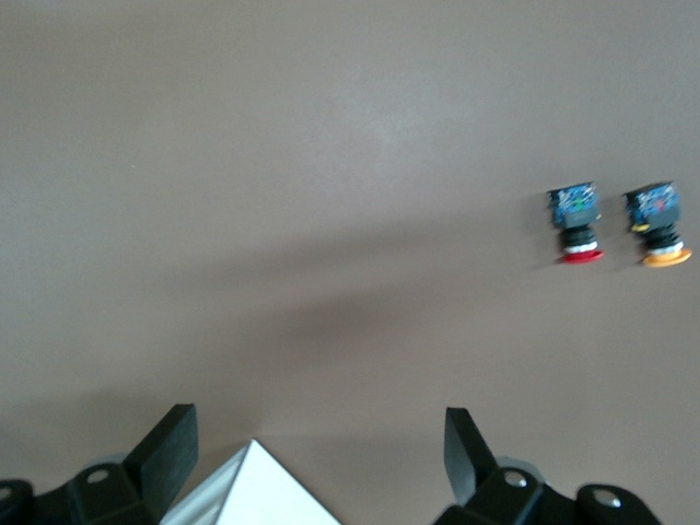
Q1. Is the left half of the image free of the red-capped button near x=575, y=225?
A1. Yes

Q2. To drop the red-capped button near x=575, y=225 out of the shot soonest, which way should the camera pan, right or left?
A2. Left

